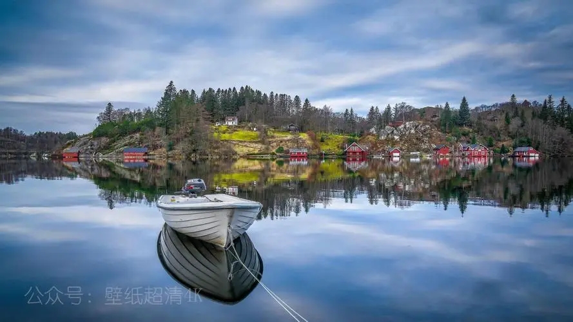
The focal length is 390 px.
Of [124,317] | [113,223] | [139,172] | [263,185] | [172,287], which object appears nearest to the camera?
[124,317]

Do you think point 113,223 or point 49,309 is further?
point 113,223

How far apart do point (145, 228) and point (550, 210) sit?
90.6ft

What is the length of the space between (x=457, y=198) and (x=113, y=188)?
114ft

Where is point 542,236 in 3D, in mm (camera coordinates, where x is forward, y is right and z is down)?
(20250, 13453, 3982)

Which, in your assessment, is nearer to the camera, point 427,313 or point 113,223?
point 427,313

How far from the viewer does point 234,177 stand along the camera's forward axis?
53.0 meters

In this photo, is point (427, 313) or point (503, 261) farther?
point (503, 261)

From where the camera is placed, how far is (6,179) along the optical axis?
54.4 m

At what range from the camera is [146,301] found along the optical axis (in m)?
12.0

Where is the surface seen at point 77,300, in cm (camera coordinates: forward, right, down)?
(1212, -657, 439)

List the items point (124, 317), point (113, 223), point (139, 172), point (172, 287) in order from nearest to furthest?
point (124, 317) < point (172, 287) < point (113, 223) < point (139, 172)

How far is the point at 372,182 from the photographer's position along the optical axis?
158 feet

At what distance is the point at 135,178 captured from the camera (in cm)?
5306

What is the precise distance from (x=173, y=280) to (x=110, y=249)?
19.1ft

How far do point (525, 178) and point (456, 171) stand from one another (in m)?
15.5

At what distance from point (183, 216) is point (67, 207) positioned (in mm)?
18258

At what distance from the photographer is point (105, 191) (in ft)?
129

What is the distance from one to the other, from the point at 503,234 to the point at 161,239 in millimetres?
18074

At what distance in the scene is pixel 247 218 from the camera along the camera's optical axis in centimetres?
1691

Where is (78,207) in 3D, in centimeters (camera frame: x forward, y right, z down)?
(2998, -1621, 359)

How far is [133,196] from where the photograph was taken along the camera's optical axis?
117 ft

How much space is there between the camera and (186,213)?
1658cm
